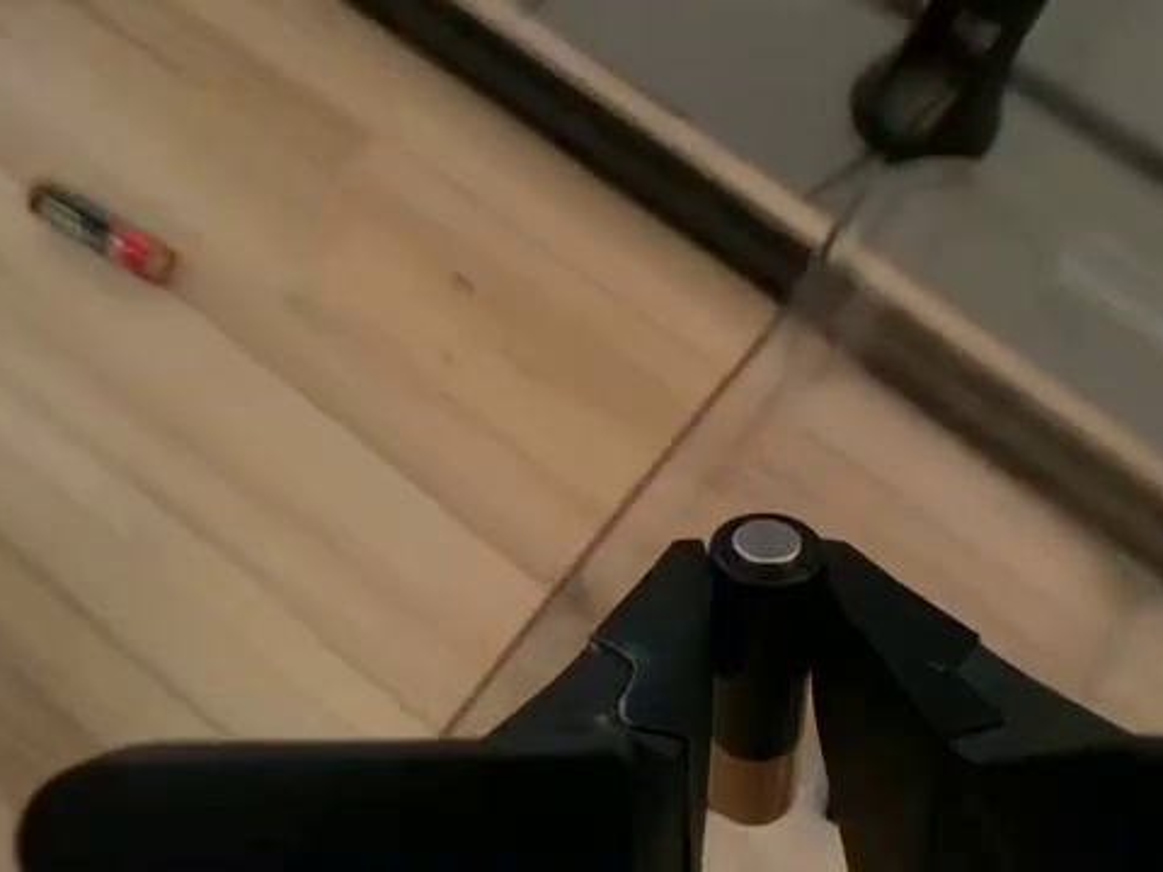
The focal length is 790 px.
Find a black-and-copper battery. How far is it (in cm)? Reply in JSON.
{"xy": [129, 245], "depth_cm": 26.8}
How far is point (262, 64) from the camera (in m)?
0.306
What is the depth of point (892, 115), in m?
0.319
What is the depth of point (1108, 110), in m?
0.337
